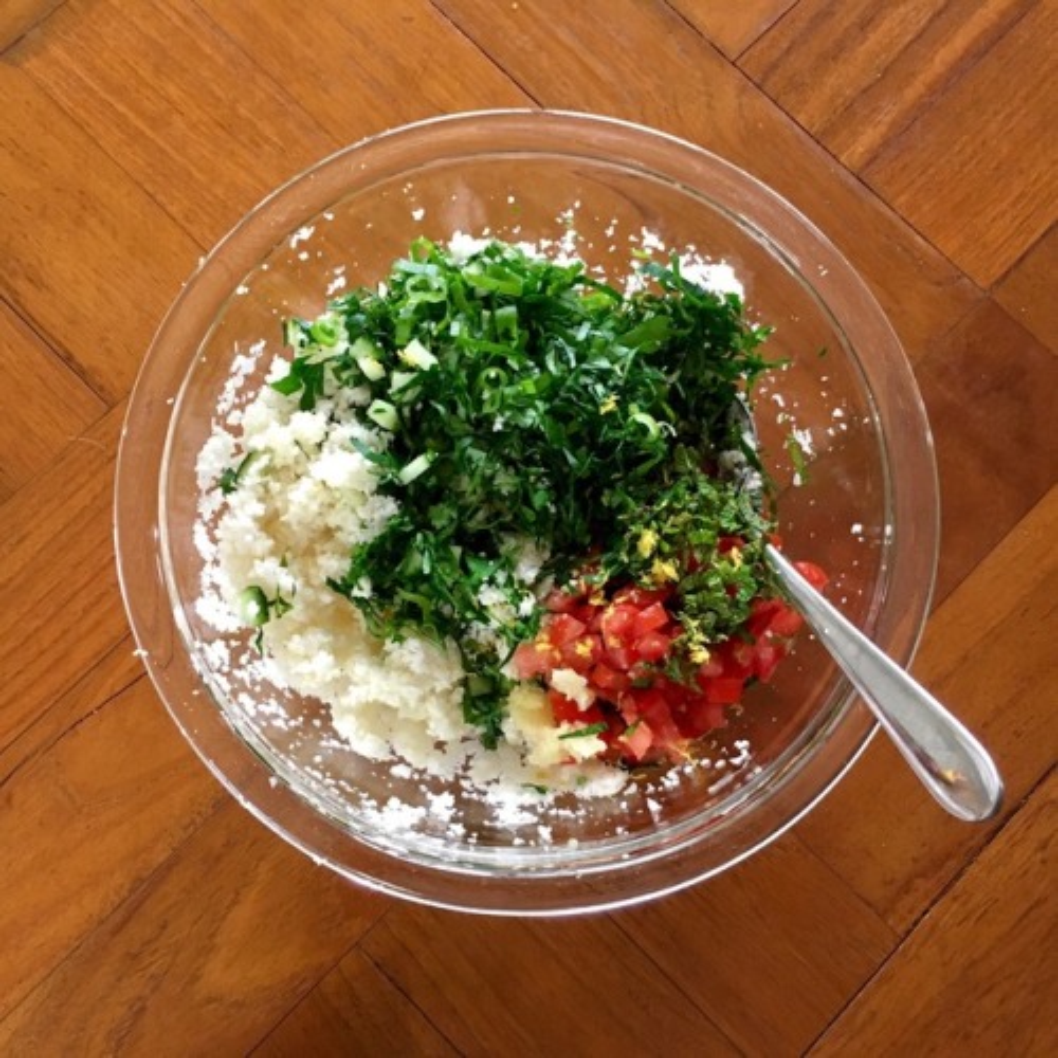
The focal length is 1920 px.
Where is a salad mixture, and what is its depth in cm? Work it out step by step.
Location: (508, 513)
Opposite edges: (204, 491), (822, 572)
Size in pixels = sqrt((822 - 204)^2 + (572 - 491)^2) = 623 px
Actual size: about 19.9 cm
Distance from the camera = focal length * actual size / size in pixels = 1920 * 19.9 / 623 = 61.3 cm
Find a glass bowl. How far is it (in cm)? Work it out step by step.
Location: (815, 504)
Opposite edges: (479, 910), (593, 117)
Size in pixels = sqrt((593 - 479)^2 + (910 - 117)^2) = 801 px
Actual size: about 27.1 cm
Distance from the camera = focal length * actual size / size in pixels = 1920 * 27.1 / 801 = 65.0 cm
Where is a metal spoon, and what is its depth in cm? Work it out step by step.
Location: (902, 707)
Opposite edges: (767, 546), (995, 813)
Size in pixels = sqrt((995 - 767)^2 + (813 - 546)^2) = 351 px
Actual size: about 10.4 cm
Distance from the camera = focal length * actual size / size in pixels = 1920 * 10.4 / 351 = 56.9 cm
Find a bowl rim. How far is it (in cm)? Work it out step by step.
Location: (210, 305)
Opposite edges: (115, 508), (927, 439)
Size in pixels = sqrt((927 - 115)^2 + (508 - 439)^2) = 815 px
Actual size: about 27.4 cm
Distance from the camera = focal length * actual size / size in pixels = 1920 * 27.4 / 815 = 64.5 cm
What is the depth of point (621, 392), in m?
0.60
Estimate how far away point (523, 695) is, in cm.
61.3
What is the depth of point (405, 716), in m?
0.62
